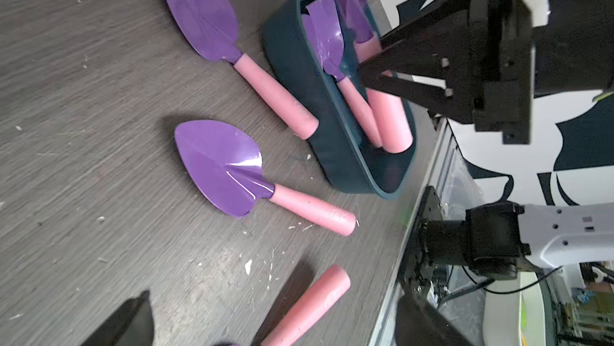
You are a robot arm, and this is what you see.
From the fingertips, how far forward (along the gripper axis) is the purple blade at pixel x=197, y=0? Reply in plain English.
Depth-wise, along the approach, the purple blade at pixel x=197, y=0 lies in front of the fingers by 249 mm.
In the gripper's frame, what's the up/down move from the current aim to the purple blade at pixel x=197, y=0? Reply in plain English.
Seen from the wrist camera, the purple blade at pixel x=197, y=0 sits off the gripper axis vertically, at 56 mm up.
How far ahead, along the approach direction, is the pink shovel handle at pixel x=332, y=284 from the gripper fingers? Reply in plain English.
Along where the gripper points, the separation between its tips and the pink shovel handle at pixel x=332, y=284 is 152 mm.
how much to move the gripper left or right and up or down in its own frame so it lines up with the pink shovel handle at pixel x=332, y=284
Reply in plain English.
The in-plane displacement from the gripper axis to the pink shovel handle at pixel x=332, y=284 amounts to 62 mm right and 171 mm down.
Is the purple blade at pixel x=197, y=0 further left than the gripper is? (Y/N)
Y
